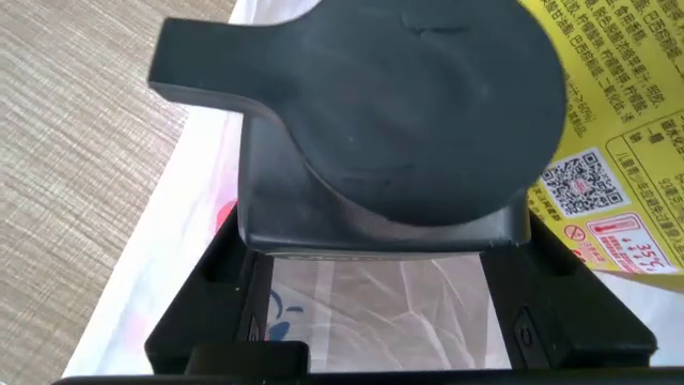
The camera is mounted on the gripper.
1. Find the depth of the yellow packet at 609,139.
0.114 m
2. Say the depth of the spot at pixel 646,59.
0.100 m
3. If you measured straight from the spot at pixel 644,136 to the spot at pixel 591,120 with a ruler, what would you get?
0.015 m
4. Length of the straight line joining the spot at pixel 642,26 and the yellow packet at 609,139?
0.034 m
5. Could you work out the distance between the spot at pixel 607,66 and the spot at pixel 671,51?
0.014 m
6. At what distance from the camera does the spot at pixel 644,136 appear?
0.107 m
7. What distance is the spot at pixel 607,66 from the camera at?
0.106 m
